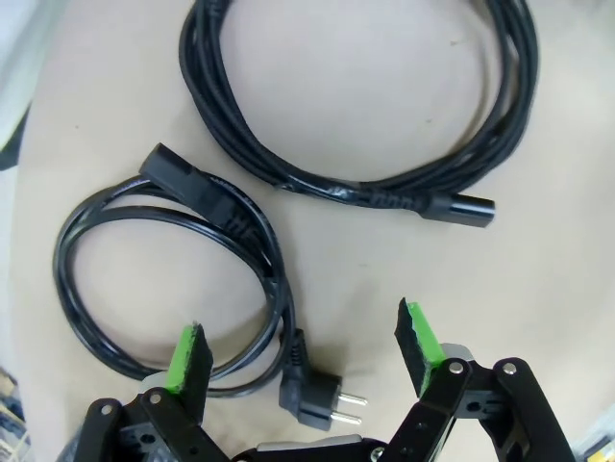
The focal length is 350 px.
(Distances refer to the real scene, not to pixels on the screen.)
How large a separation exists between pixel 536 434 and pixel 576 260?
0.17 metres

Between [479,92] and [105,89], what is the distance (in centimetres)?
19.6

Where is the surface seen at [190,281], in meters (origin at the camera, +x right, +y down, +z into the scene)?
(-0.068, 0.026, 0.194)

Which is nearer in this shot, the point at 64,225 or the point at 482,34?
the point at 482,34

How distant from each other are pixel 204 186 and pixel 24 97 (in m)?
0.14

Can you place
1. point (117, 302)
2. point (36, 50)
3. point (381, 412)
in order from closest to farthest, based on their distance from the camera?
point (36, 50) < point (117, 302) < point (381, 412)

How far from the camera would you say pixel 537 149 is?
0.16 meters

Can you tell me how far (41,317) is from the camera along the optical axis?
211 mm

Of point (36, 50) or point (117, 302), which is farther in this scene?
point (117, 302)

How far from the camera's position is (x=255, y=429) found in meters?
0.24

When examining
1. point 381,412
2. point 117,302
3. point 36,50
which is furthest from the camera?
point 381,412

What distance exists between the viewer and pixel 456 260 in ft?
0.61

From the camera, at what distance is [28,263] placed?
194 mm

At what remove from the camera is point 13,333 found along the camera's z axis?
0.727 feet

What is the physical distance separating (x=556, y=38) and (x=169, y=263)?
258mm

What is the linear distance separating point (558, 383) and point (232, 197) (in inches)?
11.83

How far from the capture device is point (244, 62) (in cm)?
15.0

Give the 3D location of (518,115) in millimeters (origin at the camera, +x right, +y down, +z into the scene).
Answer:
(106, -61, 147)

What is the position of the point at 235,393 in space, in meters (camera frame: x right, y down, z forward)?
(-0.047, 0.101, 0.206)

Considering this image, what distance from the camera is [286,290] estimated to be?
181 millimetres

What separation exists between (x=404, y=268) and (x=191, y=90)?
0.464 ft

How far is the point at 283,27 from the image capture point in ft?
0.47

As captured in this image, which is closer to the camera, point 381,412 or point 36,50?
point 36,50
